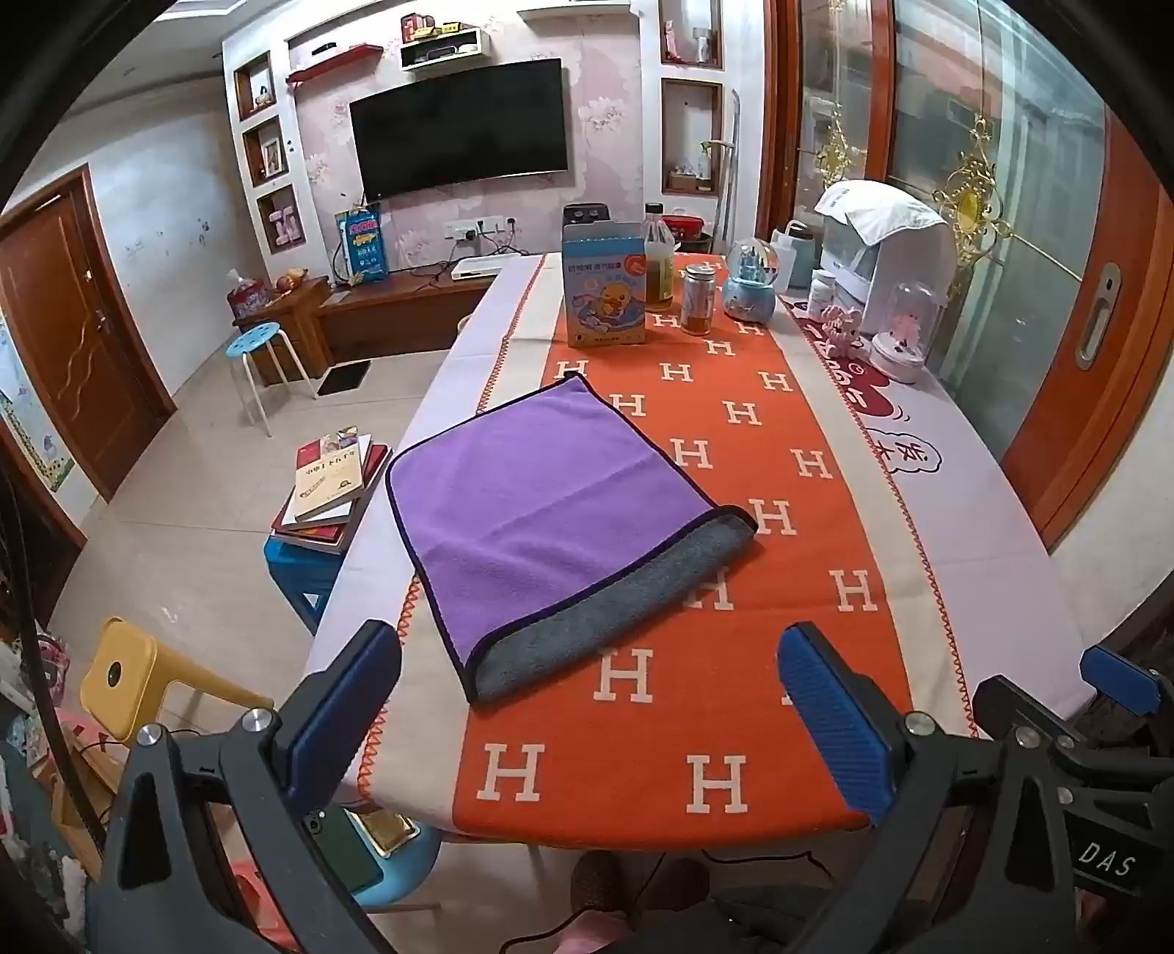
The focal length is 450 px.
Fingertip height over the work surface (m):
0.22
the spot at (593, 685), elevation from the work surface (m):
0.00
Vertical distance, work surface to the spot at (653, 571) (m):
0.02
